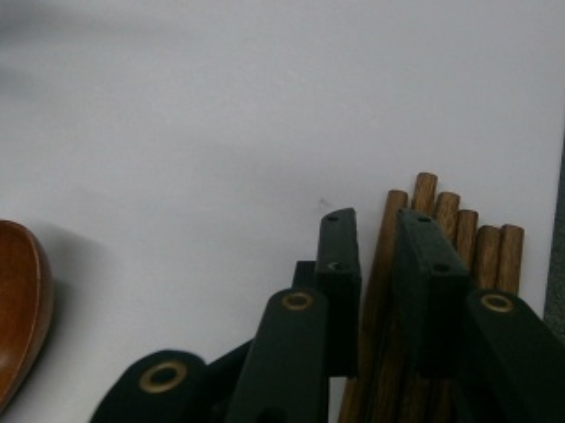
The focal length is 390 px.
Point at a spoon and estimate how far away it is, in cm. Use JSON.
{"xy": [7, 298], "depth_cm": 10.4}
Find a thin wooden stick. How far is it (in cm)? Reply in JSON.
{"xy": [512, 233], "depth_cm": 11.8}
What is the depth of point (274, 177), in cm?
13.2
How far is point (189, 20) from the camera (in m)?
0.165
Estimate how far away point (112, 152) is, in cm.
13.5
